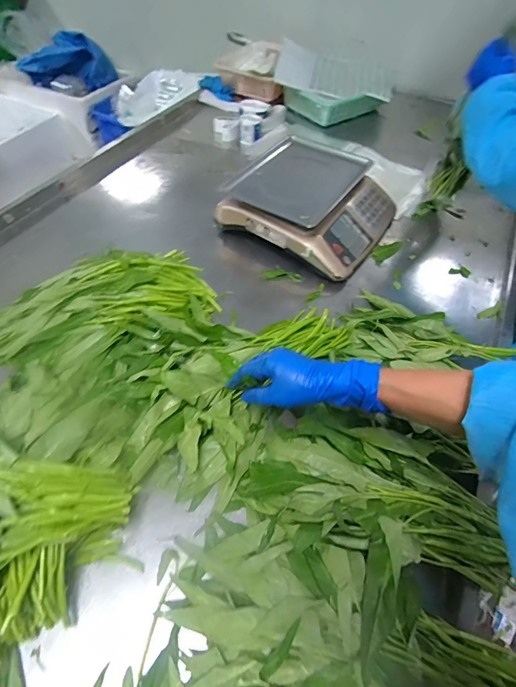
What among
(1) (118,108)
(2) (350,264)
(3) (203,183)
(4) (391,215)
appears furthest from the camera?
(1) (118,108)

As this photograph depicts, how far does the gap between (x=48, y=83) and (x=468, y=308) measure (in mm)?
1841

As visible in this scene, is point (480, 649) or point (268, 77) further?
point (268, 77)

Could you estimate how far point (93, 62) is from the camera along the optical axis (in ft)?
5.16

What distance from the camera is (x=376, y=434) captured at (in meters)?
0.54

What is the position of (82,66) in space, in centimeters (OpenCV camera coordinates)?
(-69.9, -109.9, 158.7)

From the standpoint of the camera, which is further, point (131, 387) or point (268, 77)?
point (268, 77)

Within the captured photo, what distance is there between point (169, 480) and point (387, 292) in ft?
1.93

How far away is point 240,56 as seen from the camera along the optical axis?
1.50 meters

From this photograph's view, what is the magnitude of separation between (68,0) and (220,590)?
2.29m

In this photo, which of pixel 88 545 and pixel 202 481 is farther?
pixel 202 481

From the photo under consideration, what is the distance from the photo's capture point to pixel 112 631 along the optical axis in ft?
1.58

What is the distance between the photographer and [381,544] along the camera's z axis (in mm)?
447

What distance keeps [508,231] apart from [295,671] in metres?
0.99

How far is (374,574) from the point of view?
1.420 ft

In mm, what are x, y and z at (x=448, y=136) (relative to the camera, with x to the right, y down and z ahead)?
(459, -498, 959)

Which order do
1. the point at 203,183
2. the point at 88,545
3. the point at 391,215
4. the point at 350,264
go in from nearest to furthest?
1. the point at 88,545
2. the point at 350,264
3. the point at 391,215
4. the point at 203,183

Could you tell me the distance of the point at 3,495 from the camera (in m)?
0.43

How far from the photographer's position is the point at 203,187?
3.568ft

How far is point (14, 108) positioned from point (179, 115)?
2.890ft

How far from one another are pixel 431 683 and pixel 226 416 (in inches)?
14.52

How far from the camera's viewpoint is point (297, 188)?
89.5 centimetres

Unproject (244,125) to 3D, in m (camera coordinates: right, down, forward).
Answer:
(-0.041, -0.634, 1.160)
